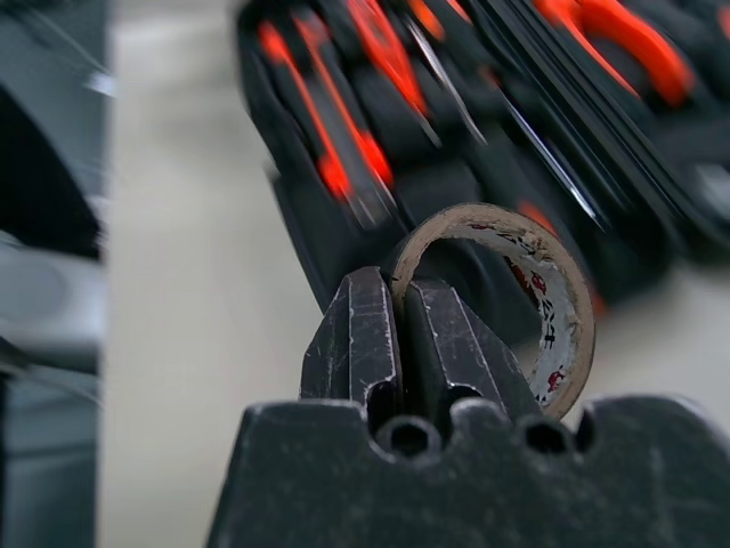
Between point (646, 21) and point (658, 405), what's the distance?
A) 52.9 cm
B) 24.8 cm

B)

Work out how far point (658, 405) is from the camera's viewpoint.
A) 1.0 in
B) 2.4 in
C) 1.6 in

B)

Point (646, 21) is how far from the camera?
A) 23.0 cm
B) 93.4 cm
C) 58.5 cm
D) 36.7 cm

A)

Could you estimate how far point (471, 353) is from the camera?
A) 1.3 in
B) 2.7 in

B)

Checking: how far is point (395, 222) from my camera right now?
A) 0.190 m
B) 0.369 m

A)

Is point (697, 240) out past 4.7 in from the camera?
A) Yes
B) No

A)

